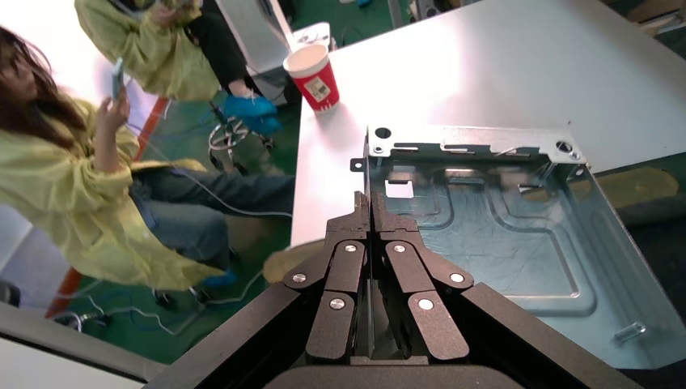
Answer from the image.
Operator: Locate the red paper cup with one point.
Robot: 315,78
